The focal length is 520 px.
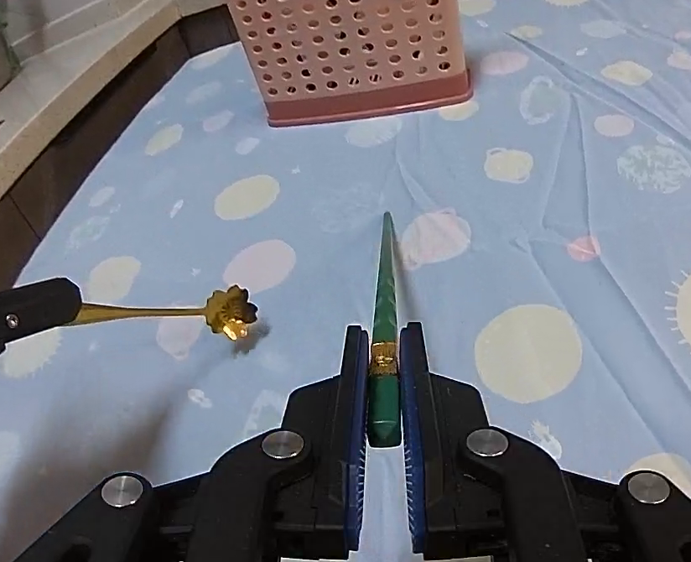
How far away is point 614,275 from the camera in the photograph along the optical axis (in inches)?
9.70

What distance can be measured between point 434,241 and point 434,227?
11 mm

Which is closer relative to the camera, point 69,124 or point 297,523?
point 297,523

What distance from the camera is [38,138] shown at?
561 mm

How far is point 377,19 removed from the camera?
1.173ft

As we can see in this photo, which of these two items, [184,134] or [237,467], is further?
[184,134]

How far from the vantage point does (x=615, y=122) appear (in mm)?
327

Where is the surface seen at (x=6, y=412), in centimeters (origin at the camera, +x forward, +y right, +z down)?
(30.0, -23.7, 9.9)

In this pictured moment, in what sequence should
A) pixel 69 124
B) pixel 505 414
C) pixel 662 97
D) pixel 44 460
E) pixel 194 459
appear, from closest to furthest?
pixel 505 414, pixel 194 459, pixel 44 460, pixel 662 97, pixel 69 124

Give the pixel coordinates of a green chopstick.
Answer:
(386, 288)

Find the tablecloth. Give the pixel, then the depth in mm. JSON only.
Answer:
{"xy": [678, 196], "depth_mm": 265}

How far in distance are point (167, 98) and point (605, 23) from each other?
51.2cm

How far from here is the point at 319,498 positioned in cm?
7.4

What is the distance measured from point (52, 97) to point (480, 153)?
0.57 m

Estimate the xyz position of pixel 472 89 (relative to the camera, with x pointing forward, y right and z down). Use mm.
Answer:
(406, 106, -159)

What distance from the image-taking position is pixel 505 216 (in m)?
0.30

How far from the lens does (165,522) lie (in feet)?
0.23

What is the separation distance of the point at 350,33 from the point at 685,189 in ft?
0.88

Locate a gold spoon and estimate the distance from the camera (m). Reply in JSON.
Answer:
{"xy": [183, 314], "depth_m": 0.308}

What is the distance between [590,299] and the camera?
0.792 feet
